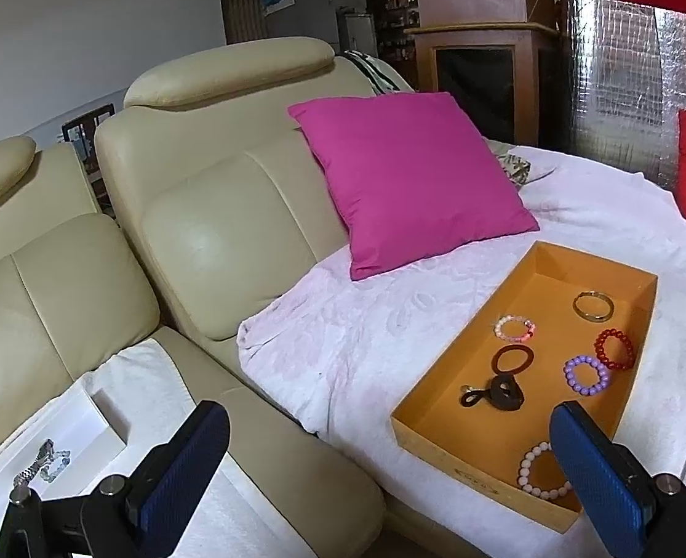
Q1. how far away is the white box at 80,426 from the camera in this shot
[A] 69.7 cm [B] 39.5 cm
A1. B

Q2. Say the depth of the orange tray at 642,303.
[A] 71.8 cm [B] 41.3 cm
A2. B

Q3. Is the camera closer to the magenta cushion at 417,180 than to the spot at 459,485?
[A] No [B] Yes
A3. A

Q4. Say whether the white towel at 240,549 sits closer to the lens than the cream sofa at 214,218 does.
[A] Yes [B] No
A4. A

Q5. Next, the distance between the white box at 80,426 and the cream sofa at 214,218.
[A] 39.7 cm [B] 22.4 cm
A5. A

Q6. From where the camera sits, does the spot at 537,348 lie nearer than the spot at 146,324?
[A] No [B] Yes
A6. B

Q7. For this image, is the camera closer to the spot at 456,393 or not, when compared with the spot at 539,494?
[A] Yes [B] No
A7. B

